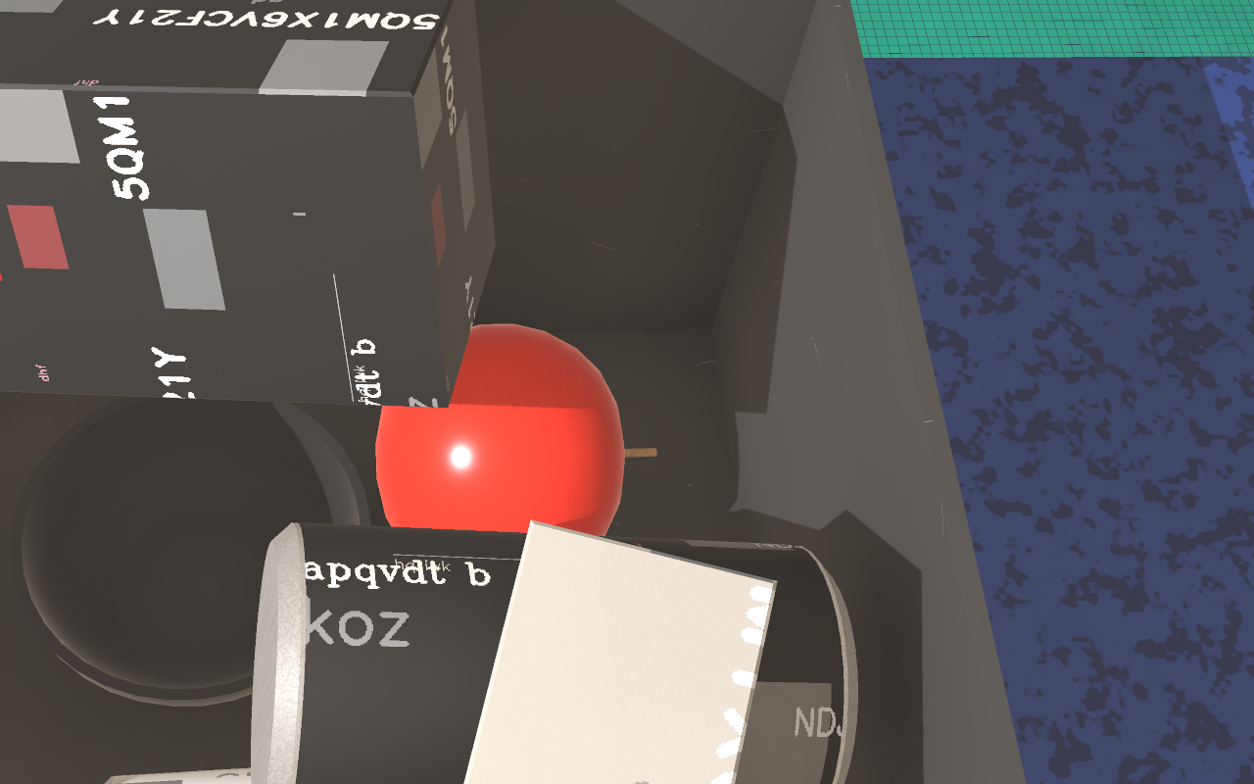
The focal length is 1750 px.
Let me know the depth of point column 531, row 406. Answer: approx. 468 millimeters
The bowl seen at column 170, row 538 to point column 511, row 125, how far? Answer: approx. 158 millimeters
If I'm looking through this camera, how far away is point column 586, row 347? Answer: approx. 570 millimeters
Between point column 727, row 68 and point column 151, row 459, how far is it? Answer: approx. 201 millimeters
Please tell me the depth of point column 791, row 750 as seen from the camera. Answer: approx. 364 millimeters
